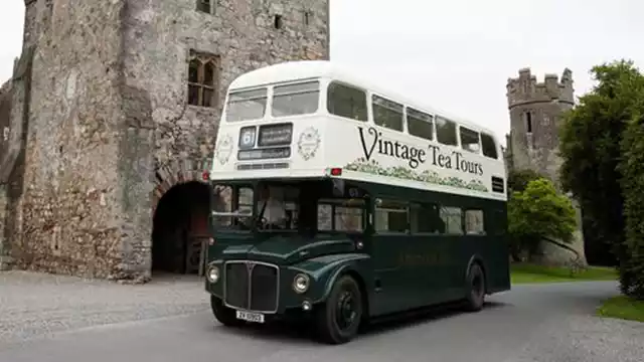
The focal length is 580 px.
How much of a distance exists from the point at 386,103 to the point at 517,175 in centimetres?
3432

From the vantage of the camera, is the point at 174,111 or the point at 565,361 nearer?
the point at 565,361

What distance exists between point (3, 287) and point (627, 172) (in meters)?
14.9

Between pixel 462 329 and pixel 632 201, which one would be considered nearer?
pixel 462 329

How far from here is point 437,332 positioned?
31.2 feet

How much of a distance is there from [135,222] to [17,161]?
7899 mm

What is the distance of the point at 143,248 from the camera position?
51.5 feet

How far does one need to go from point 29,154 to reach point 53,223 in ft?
11.6

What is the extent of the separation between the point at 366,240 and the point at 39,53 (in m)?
16.7

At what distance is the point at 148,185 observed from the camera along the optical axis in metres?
16.0

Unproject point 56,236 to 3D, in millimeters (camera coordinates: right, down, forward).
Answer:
(-8366, 1762, 18234)

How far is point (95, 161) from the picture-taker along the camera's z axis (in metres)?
16.6

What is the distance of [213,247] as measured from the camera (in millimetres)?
9242

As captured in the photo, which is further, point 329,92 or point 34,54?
point 34,54

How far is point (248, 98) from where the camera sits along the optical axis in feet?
31.0

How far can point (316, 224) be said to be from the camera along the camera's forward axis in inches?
356

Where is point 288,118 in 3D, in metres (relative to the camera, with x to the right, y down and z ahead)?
(-0.51, -0.96, 8.81)

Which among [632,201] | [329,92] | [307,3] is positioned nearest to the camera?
[329,92]

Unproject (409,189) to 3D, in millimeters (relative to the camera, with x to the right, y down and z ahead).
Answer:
(1527, 150, 10141)

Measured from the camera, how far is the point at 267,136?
900cm

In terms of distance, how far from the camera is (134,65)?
16.2 meters

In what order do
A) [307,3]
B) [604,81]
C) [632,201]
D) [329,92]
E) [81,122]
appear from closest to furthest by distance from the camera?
[329,92] → [632,201] → [604,81] → [81,122] → [307,3]

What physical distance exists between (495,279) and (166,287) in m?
8.22
